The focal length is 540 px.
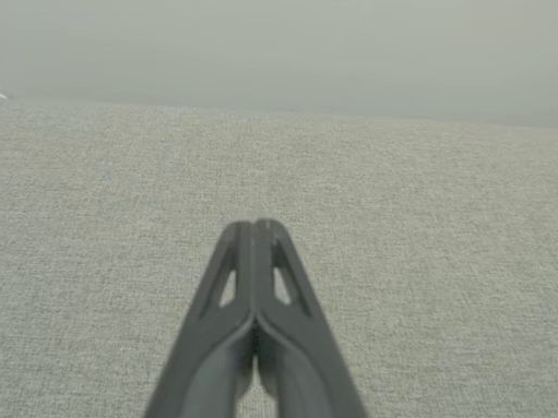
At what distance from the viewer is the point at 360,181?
368 millimetres

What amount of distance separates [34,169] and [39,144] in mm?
38

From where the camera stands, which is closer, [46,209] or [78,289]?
[78,289]

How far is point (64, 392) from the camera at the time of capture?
219 mm

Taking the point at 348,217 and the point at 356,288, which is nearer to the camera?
the point at 356,288

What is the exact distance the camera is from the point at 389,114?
28.48 inches

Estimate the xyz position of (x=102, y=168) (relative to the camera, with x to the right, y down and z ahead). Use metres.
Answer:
(-0.121, -0.028, 0.355)

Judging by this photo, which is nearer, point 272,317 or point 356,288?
point 272,317

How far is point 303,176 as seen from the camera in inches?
14.39

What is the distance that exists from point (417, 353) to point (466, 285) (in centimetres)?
5.9

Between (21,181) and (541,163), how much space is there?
0.38m

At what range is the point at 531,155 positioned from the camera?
43.1 centimetres

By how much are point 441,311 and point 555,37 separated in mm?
530

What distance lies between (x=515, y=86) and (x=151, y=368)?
24.95 inches

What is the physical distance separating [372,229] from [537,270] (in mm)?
93

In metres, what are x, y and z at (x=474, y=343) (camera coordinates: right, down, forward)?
(0.093, 0.064, 0.263)

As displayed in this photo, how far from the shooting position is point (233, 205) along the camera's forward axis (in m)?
0.33

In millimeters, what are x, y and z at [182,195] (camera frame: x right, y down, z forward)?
(-61, -9, 336)

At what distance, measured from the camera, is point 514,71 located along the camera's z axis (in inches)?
27.12

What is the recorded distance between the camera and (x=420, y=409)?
233 mm

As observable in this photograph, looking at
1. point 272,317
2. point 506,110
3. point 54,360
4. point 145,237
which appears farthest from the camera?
point 506,110

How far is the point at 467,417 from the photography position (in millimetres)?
232

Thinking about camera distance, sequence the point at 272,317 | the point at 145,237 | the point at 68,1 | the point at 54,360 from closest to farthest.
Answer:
the point at 272,317
the point at 54,360
the point at 145,237
the point at 68,1
